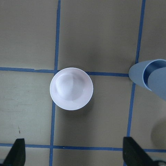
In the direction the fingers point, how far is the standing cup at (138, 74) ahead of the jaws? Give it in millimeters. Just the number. 253
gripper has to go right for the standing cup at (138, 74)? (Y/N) Y
